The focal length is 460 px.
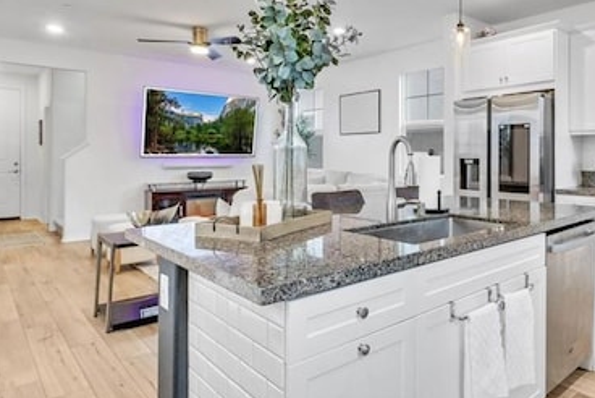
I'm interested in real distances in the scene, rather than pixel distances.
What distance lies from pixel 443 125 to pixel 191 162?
429cm

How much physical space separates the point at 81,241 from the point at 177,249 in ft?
19.4

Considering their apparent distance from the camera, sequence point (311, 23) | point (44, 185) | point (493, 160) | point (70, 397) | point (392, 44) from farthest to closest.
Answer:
point (44, 185)
point (392, 44)
point (493, 160)
point (70, 397)
point (311, 23)

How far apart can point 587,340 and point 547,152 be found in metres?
1.90

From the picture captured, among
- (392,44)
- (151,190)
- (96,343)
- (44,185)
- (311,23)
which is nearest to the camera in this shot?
(311,23)

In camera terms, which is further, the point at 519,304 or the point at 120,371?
the point at 120,371

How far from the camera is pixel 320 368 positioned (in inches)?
47.6

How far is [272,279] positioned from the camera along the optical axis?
114 centimetres

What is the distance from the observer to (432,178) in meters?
2.18

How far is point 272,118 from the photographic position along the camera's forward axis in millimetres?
8427

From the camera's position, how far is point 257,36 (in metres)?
1.54

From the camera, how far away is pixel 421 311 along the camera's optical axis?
1440mm

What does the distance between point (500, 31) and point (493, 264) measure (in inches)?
153

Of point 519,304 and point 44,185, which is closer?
point 519,304

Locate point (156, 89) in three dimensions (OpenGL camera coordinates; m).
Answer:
(-2.00, 1.63, -7.05)

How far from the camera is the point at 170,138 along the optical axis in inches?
289

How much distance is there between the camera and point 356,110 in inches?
262

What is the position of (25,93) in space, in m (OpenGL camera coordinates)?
(-4.84, 2.00, -9.24)

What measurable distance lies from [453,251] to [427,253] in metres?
0.14

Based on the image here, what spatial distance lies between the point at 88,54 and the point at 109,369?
5.17 m

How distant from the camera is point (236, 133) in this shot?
7.95 m

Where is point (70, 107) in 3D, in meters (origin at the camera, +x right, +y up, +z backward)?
(-3.36, 1.44, -7.60)
